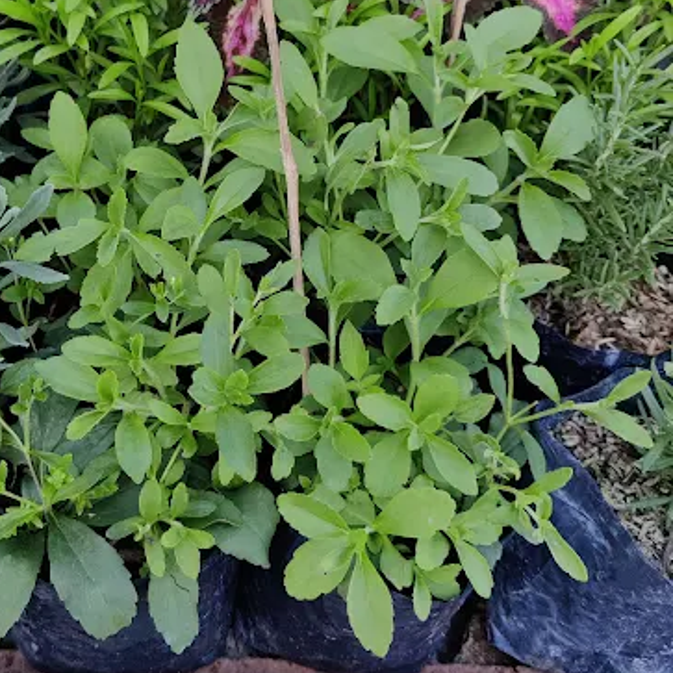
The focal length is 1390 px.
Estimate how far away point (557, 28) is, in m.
0.68
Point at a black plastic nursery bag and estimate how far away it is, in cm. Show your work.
Location: (130, 642)
Edge pixels: (21, 651), (230, 616)
Span in the image = √((230 − 21)² + (651 − 616)²) = 212 px
Real span ≈ 10.0 cm
Distance from the camera = focal length × real span / span in the image = 1390 × 10.0 / 212 = 65.6 cm
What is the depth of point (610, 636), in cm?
64.7
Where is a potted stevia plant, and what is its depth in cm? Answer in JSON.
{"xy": [134, 405], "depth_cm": 58.3}
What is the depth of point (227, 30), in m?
0.69
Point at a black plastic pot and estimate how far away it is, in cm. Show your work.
Location: (332, 627)
Edge pixels: (238, 605), (457, 649)
Span in the image = √((457 − 238)² + (649 − 605)²) = 223 px
Real span ≈ 10.6 cm
Distance from the camera = focal length × real span / span in the image = 1390 × 10.6 / 223 = 66.1 cm
